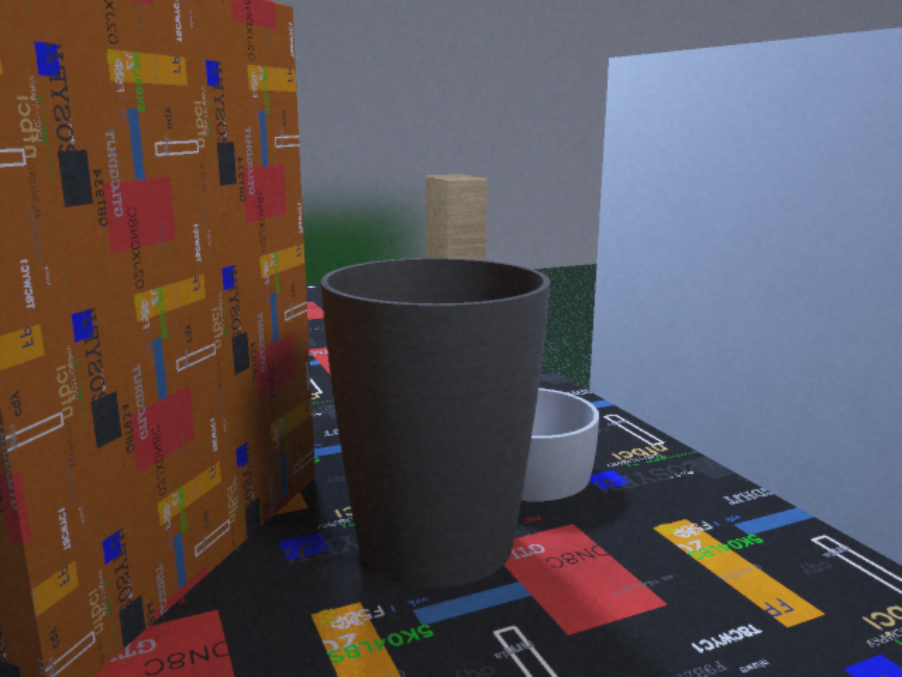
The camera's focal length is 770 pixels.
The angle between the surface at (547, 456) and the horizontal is 88 degrees.
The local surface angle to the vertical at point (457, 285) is 2 degrees.
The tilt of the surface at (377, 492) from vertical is 7 degrees.
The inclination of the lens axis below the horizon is 16 degrees.
